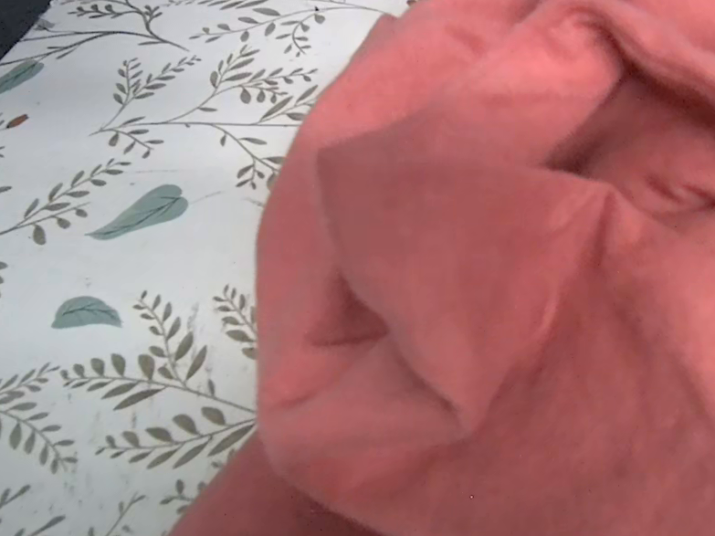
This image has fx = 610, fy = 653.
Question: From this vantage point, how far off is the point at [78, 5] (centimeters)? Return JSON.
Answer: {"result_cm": 34.0}

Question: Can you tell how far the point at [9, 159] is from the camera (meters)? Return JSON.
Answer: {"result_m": 0.274}

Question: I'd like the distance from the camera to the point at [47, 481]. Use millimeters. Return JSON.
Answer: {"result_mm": 182}

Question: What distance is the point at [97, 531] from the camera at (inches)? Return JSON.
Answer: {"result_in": 6.7}

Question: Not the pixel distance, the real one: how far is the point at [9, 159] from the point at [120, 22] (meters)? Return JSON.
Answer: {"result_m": 0.086}

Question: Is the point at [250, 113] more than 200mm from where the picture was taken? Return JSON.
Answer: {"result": true}

